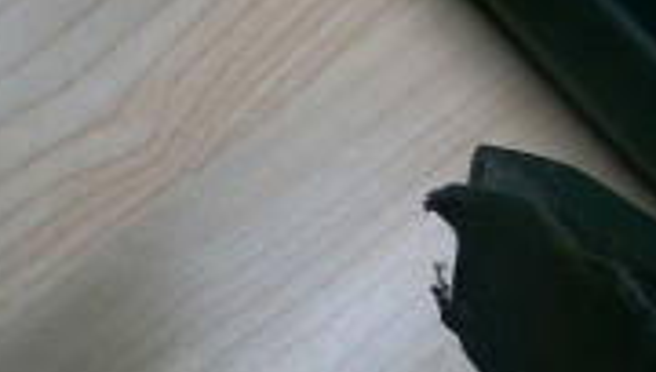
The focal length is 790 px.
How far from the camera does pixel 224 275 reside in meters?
0.157

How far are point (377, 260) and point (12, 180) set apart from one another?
3.05 inches

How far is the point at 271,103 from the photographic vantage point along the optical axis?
0.559 feet

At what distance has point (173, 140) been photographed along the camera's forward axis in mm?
159

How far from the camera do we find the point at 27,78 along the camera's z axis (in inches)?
5.83

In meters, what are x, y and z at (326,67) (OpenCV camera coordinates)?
(-0.001, -0.026, 0.179)

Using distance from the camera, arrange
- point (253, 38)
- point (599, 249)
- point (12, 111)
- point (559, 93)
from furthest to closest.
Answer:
point (559, 93) → point (253, 38) → point (12, 111) → point (599, 249)

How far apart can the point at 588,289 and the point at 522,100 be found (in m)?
0.118

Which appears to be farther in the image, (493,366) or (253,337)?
(253,337)

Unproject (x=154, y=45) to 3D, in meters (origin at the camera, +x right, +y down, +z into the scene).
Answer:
(-0.036, -0.029, 0.162)

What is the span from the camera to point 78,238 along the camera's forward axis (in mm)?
145

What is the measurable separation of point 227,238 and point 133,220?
2.0 cm

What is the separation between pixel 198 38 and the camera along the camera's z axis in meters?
0.167

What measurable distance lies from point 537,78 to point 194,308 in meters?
0.102

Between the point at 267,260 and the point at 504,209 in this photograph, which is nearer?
the point at 504,209

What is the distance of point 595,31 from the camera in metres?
0.189

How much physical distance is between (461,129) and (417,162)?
0.57 inches

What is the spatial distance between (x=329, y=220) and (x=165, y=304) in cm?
4.0

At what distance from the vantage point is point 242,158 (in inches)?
6.48

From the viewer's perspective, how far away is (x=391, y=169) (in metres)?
0.180

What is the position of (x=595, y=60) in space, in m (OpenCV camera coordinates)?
(0.058, -0.028, 0.193)

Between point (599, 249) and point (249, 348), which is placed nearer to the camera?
point (599, 249)

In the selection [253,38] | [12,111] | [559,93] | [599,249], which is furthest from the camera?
[559,93]
